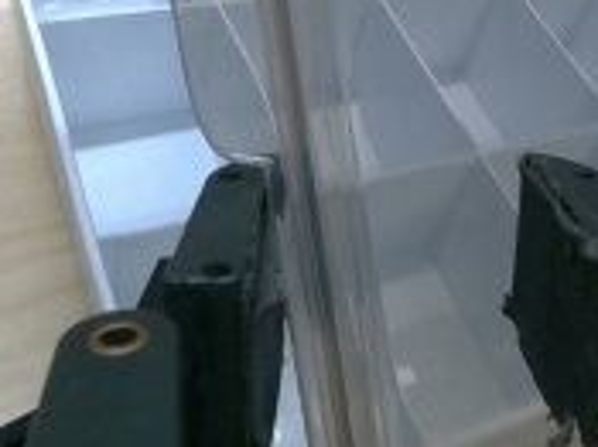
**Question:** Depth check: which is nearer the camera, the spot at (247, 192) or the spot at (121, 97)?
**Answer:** the spot at (247, 192)

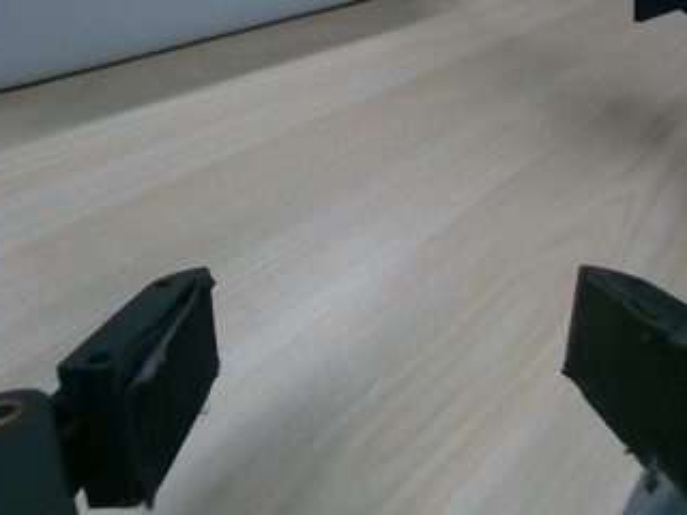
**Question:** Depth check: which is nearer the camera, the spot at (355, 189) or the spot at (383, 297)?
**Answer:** the spot at (383, 297)

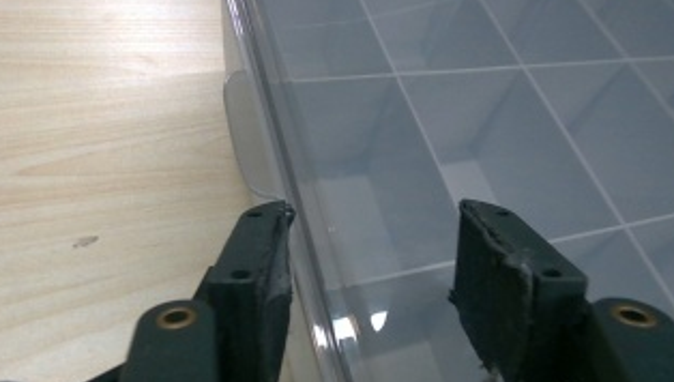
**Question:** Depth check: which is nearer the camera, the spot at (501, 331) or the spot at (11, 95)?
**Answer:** the spot at (501, 331)

